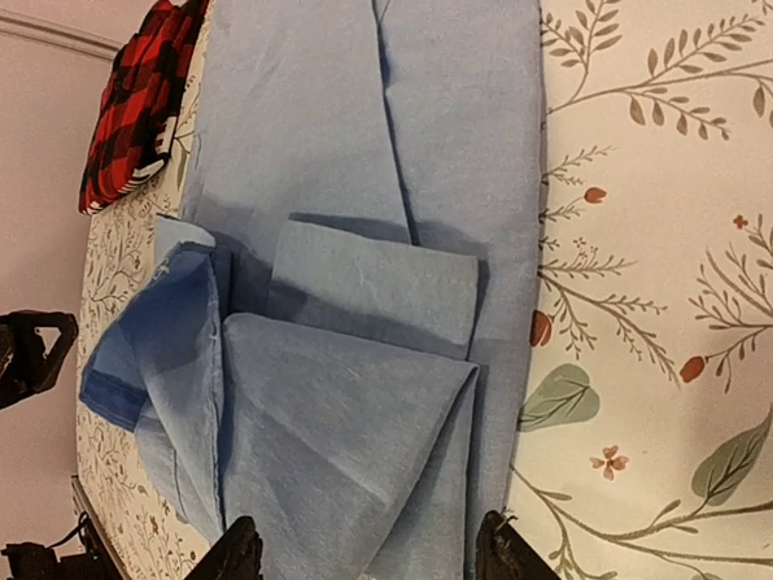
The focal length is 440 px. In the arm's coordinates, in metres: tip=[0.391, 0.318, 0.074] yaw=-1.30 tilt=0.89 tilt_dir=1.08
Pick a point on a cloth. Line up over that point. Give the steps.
Cloth: pixel (132, 139)
Going straight down, the gripper lands at: (481, 481)
Gap right in the picture ≈ -0.299 m
Gap up in the picture ≈ 0.241 m
Picture right, in the arm's axes = (cos(yaw), sin(yaw)) = (cos(-1.30), sin(-1.30)) = (0.267, -0.964)
Picture up, in the arm's axes = (-sin(yaw), cos(yaw)) = (0.964, 0.267)
Move = gap right × picture right + gap up × picture up = -0.299 × (0.267, -0.964) + 0.241 × (0.964, 0.267) = (0.152, 0.353) m
Target = tip + move = (0.391, 0.318) + (0.152, 0.353) = (0.543, 0.671) m
Distance to move = √(0.152² + 0.353²) = 0.384 m
Lined up before moving (within 0.02 m)? 0.384 ≥ 0.02, so no
